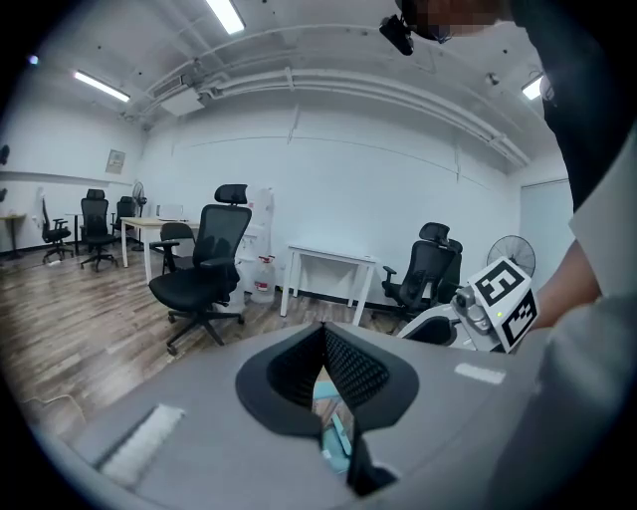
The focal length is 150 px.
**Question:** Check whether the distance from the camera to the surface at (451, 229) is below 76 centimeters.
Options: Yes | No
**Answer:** No

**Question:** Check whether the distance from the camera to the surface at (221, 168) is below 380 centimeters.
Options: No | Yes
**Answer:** Yes

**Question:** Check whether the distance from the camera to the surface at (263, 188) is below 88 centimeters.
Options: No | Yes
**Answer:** No

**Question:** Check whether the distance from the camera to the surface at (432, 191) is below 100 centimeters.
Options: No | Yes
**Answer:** No

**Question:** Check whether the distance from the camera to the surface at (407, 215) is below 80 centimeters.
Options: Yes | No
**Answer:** No

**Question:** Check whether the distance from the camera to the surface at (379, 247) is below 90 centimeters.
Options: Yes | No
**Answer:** No

